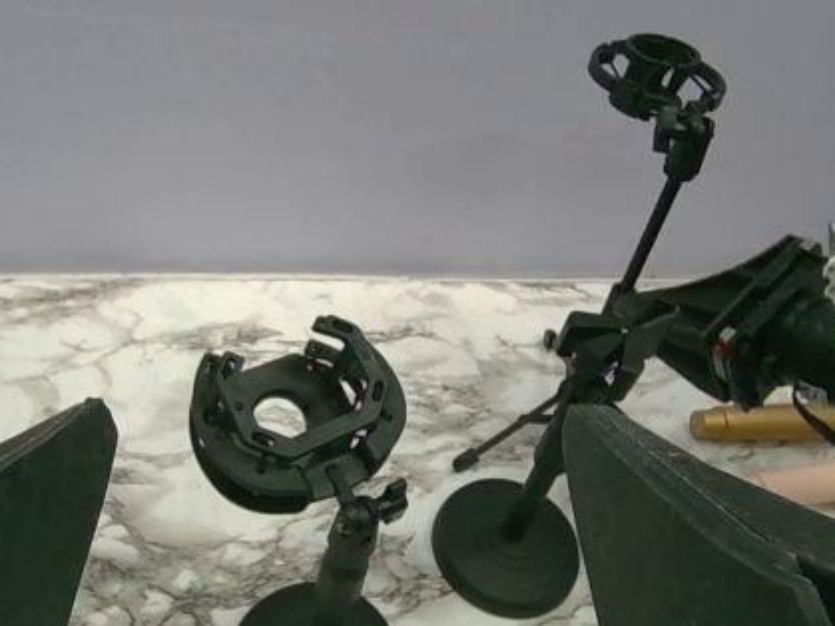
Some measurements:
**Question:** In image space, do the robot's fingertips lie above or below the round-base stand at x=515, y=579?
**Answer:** above

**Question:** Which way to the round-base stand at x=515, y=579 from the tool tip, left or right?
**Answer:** right

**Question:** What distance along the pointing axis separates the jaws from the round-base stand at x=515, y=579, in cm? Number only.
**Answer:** 13.5

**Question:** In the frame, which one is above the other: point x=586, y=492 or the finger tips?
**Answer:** the finger tips

